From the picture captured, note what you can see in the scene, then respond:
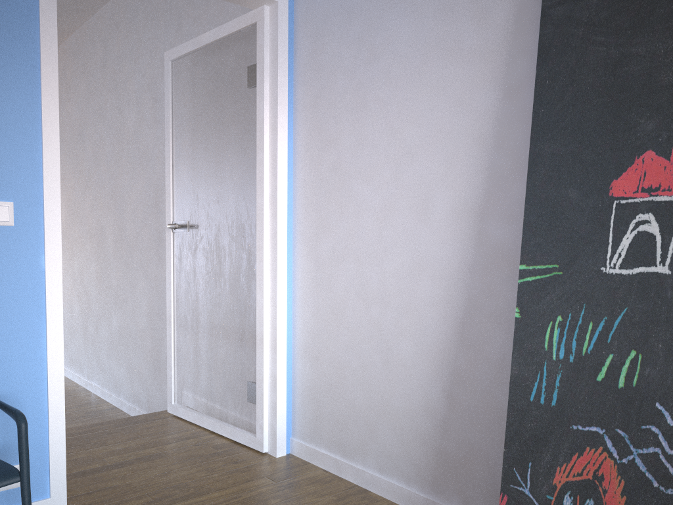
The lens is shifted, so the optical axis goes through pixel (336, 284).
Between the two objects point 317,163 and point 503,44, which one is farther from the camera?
point 317,163

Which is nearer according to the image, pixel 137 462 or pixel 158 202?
pixel 137 462

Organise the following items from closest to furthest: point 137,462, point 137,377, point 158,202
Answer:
point 137,462 < point 158,202 < point 137,377

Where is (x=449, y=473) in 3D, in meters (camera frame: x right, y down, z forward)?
(0.40, 0.67, 2.05)

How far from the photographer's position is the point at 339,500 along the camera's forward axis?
89.3 inches

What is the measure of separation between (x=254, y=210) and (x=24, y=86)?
1079 mm

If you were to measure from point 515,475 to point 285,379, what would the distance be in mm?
1329

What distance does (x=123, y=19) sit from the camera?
420 cm

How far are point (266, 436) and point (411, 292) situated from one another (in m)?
1.10

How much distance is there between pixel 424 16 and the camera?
2.07 m

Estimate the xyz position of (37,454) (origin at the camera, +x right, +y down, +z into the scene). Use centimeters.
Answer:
(-106, 60, 206)

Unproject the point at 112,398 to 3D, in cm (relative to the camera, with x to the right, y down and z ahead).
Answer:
(-179, 91, 463)

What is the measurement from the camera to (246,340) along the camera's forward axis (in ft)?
9.32

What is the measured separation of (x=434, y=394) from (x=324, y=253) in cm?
81

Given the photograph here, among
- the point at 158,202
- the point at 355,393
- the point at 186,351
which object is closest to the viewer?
the point at 355,393

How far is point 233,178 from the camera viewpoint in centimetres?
287

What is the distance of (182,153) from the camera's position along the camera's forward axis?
10.5 feet

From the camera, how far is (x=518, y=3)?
1.79 meters

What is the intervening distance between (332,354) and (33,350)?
3.80ft

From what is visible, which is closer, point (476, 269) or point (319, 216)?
point (476, 269)

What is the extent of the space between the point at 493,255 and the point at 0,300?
1.65 metres

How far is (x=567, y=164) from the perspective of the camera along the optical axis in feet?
5.15

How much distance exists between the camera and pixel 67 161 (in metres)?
5.35
